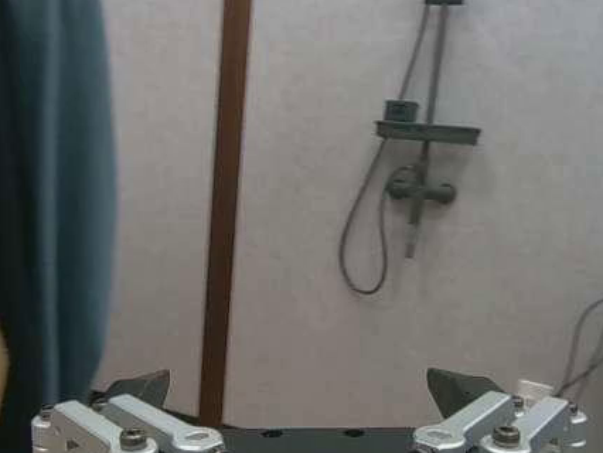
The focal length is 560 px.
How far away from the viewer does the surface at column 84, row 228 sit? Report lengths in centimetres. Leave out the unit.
49.1
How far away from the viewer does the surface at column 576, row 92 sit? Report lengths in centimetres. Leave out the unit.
153.3
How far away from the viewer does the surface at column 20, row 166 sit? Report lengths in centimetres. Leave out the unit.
44.4
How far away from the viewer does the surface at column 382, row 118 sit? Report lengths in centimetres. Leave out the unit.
167.1
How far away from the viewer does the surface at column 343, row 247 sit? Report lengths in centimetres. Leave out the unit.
173.7
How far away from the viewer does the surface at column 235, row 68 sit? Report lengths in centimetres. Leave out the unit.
93.9
